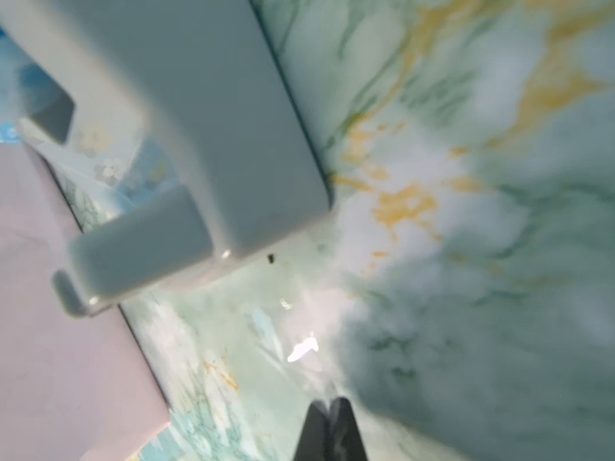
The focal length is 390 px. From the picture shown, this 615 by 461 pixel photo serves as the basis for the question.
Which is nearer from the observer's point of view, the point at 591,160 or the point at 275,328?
the point at 591,160

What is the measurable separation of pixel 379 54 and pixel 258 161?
0.026 m

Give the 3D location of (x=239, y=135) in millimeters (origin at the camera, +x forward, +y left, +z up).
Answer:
(65, 11, 15)

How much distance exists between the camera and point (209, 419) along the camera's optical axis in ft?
0.605

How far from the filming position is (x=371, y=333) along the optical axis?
86 mm

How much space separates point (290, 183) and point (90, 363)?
20.4 centimetres

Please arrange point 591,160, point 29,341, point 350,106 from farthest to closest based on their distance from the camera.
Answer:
1. point 29,341
2. point 350,106
3. point 591,160

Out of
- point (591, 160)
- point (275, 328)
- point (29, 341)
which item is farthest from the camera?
point (29, 341)

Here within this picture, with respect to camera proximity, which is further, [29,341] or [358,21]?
[29,341]

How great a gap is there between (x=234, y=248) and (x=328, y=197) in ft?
0.078

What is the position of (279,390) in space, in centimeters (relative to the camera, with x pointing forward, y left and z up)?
(12.5, 0.8, -4.6)

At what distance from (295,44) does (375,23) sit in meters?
0.018

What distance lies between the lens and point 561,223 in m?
0.052

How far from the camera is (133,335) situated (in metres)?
0.236

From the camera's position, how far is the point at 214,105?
63mm

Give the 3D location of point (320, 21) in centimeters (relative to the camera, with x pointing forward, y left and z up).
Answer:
(6.5, -0.2, 3.4)

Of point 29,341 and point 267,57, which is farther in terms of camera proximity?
point 29,341

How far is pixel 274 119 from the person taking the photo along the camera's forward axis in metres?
0.068

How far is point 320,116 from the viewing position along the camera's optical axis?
0.073 m

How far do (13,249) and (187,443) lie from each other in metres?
0.138

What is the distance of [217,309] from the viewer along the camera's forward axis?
13.6cm

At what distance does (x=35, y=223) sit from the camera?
0.223 metres

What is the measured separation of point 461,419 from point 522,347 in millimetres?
23
